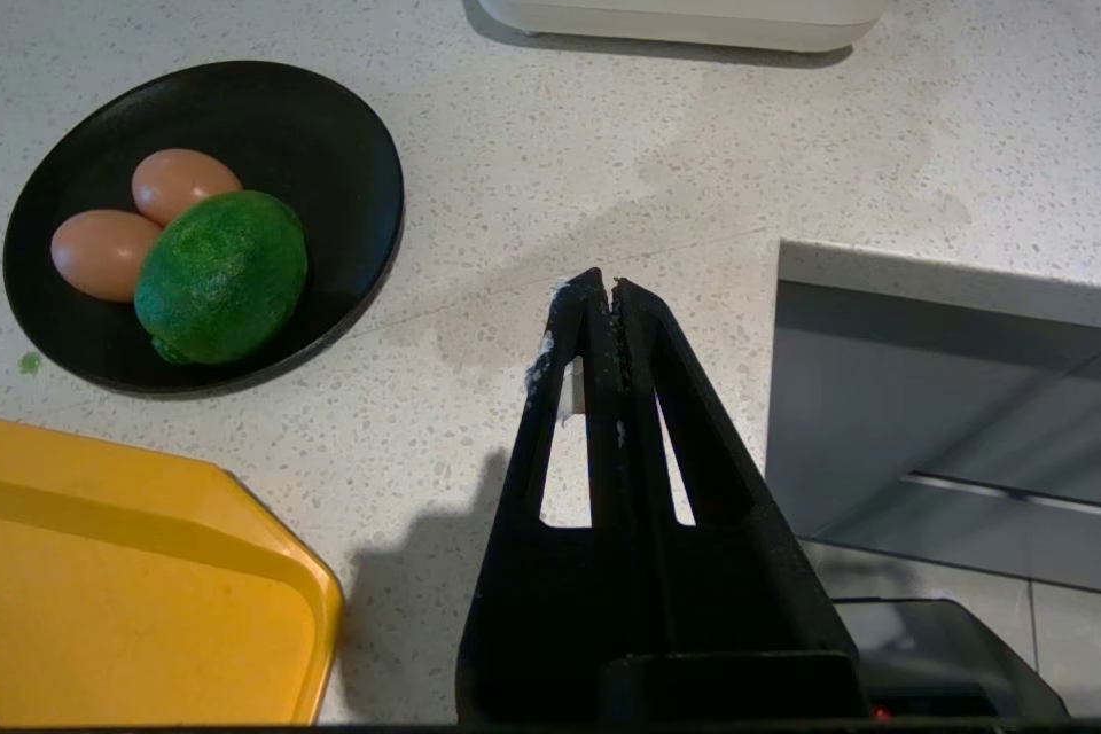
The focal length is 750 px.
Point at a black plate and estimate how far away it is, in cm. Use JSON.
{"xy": [310, 139], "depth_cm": 42.1}
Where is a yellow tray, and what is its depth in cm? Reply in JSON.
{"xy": [36, 551], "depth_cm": 33.0}
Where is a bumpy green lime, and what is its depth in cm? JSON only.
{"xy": [220, 275], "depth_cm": 31.8}
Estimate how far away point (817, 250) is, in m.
0.40
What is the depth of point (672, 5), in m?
0.41
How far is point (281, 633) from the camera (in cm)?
31.4
